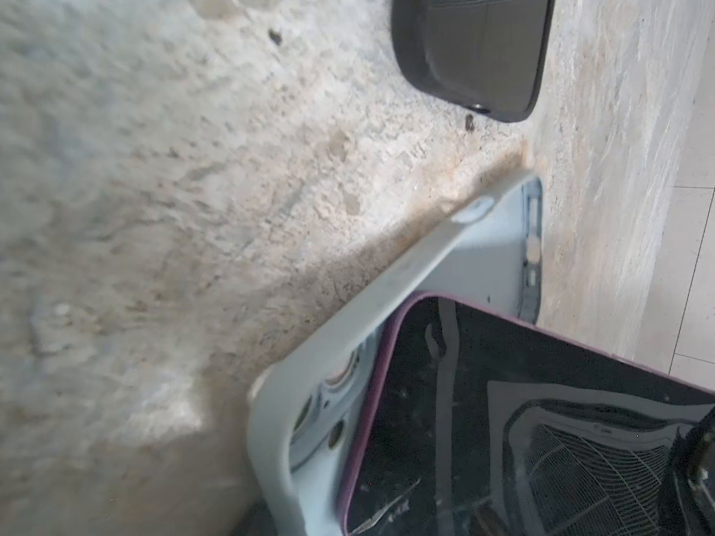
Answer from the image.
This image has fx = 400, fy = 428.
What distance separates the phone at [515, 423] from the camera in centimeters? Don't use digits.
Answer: thirteen centimetres
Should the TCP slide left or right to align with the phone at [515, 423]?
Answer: right
